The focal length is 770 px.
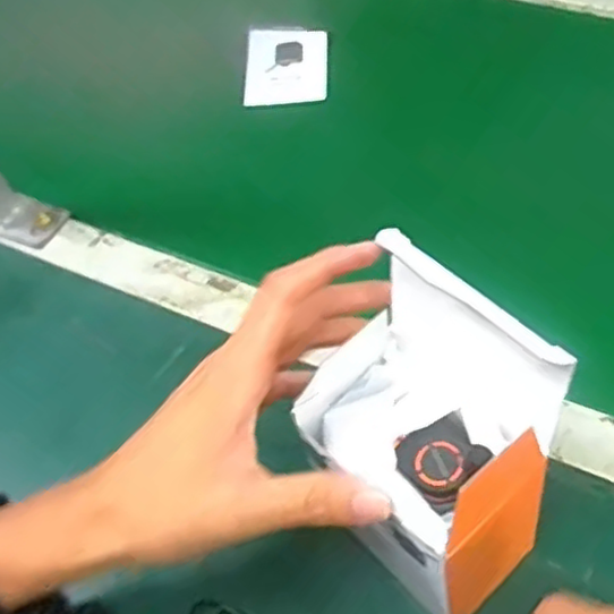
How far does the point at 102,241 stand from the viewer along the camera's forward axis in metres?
0.590

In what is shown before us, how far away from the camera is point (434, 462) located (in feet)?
1.084

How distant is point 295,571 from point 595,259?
34.1 cm

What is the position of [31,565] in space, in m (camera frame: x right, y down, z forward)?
(-0.111, 0.106, 0.336)

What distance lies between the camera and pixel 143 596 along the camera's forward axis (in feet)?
1.320

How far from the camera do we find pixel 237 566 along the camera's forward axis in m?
0.414

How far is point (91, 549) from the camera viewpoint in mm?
333

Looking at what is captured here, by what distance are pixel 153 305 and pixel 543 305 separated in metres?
0.296

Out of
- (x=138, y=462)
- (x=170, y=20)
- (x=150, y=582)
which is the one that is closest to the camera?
(x=138, y=462)

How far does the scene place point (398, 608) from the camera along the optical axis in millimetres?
390

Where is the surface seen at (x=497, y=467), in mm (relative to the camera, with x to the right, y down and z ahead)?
(72, 60, 280)

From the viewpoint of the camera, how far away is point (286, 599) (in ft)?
1.323

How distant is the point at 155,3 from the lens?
0.890 meters

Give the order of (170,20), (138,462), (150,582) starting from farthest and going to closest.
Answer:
(170,20) > (150,582) > (138,462)

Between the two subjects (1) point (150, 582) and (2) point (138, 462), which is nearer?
(2) point (138, 462)

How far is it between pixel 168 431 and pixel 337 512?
0.269ft

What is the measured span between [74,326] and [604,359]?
38.9 centimetres

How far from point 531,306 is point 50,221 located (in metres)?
0.374

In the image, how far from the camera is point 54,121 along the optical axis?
36.63 inches

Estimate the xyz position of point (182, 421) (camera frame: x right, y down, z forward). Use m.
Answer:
(-0.051, 0.049, 0.337)

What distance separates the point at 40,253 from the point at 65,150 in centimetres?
36.1

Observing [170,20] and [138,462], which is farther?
[170,20]
